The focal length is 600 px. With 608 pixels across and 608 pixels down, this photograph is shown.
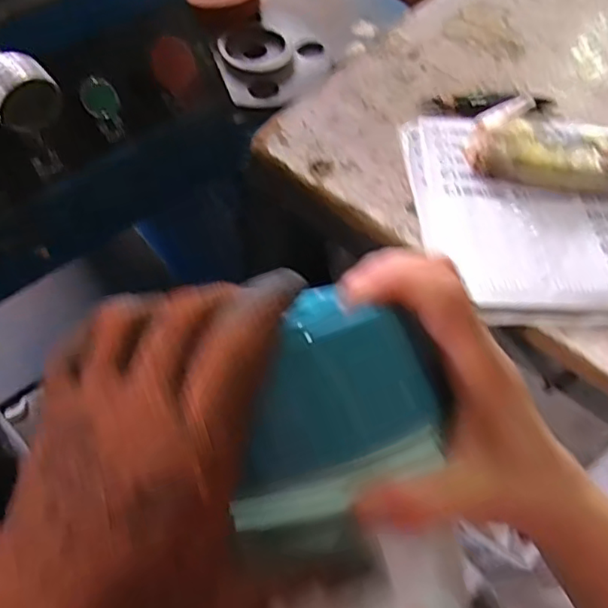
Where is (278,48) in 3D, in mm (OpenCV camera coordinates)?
(-26, -268, 626)

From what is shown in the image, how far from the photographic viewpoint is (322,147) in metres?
0.524

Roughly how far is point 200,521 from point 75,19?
42.1 cm

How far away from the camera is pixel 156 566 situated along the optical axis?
5.94 inches

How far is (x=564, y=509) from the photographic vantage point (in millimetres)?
231

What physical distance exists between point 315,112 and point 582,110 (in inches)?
10.52

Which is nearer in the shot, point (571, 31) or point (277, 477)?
point (277, 477)

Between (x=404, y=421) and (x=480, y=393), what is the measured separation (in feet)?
0.143

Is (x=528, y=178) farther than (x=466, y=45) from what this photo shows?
No

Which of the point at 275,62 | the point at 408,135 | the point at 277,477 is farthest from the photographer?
the point at 275,62

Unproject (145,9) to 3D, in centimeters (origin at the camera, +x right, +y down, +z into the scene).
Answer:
(-12.7, -23.6, 47.9)

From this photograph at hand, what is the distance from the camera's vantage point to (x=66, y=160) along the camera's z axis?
47.0cm

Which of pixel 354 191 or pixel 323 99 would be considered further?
pixel 323 99

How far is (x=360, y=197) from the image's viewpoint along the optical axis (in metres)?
0.496

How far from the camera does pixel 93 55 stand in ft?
1.513

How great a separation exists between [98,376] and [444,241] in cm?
34.2

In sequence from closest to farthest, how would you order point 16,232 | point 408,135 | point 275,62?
point 16,232
point 408,135
point 275,62

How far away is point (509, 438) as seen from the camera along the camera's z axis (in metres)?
0.219

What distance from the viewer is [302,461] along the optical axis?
0.238m

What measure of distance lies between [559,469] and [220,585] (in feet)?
0.459

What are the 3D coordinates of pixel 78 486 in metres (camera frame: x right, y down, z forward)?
(-0.061, 0.049, 0.161)

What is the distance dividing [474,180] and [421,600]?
361 millimetres

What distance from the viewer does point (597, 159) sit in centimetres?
49.6
